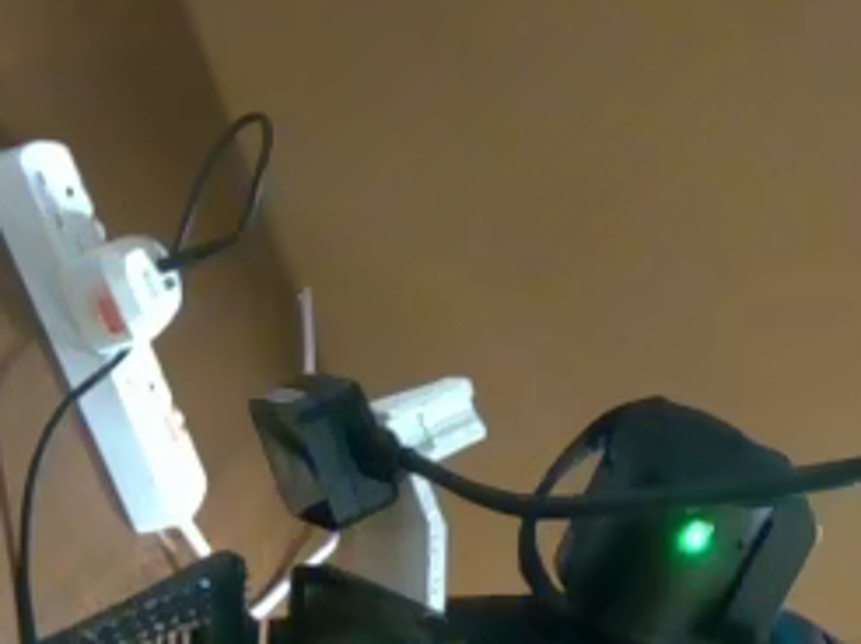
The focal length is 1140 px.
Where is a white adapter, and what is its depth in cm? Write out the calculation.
Pixel: (103, 288)
Opposite edges: (40, 142), (198, 505)
Size in the image = √((198 - 40)² + (505 - 142)²) = 396 px
Actual size ≈ 20.3 cm
Distance = focal length · actual size / size in the image = 1140 · 20.3 / 396 = 58.4 cm
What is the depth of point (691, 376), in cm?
97.1
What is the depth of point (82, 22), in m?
0.701
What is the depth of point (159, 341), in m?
0.694
